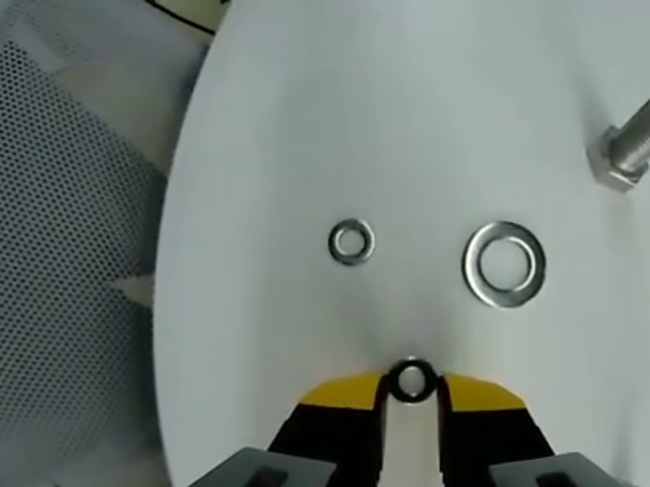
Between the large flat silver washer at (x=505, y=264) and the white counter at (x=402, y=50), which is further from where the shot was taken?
The white counter
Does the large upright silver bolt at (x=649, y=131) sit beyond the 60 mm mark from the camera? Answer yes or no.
Yes
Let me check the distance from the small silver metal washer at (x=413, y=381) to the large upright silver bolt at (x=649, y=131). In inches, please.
5.4 in
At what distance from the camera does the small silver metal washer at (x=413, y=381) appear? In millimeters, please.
117 mm
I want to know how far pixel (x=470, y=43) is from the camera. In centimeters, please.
14.7 cm
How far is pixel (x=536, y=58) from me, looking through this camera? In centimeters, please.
13.7 cm
